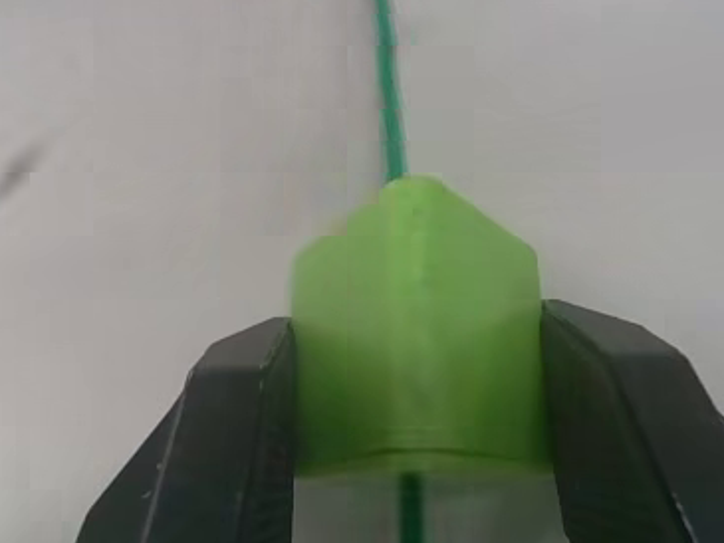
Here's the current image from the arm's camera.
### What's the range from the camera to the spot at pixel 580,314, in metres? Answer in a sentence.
The distance between the lens and the spot at pixel 580,314 is 0.090m.

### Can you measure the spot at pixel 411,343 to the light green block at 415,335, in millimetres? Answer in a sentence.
From the spot at pixel 411,343 to the light green block at 415,335 it is 1mm.

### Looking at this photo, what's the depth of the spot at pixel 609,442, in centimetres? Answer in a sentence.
The distance between the lens and the spot at pixel 609,442 is 7.1cm.

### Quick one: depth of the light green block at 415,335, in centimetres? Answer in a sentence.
The range from the camera to the light green block at 415,335 is 8.1cm.

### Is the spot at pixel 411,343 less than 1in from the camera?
no

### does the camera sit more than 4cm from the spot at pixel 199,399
yes

